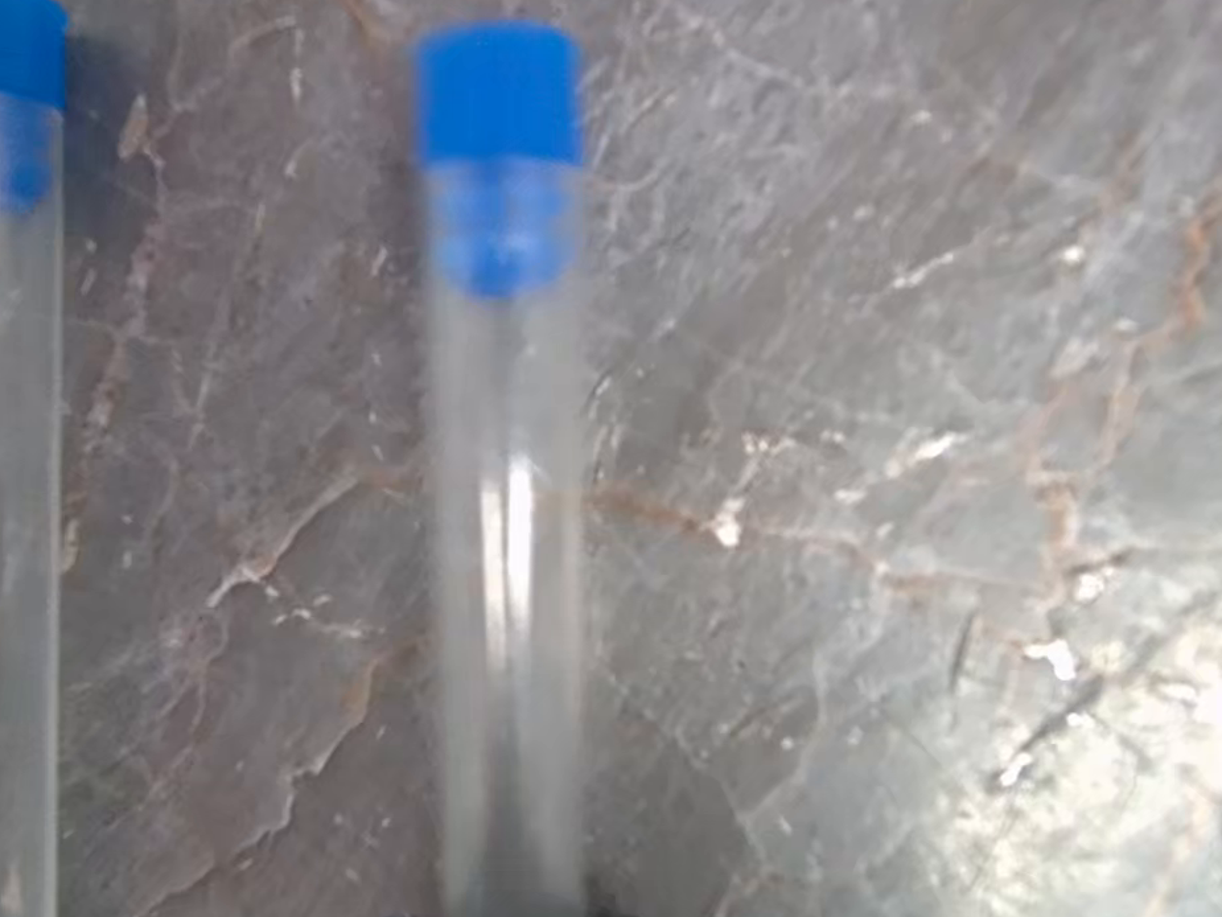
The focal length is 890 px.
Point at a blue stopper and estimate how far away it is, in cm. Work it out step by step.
Location: (492, 68)
Endpoints: (418, 93), (574, 93)
Apparent size = 574 - 418 = 156 px
Real size: about 1.6 cm
Distance from the camera = focal length * real size / apparent size = 890 * 1.6 / 156 = 9.1 cm
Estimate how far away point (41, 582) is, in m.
0.108
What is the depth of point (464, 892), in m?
0.097
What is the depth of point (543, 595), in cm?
9.3
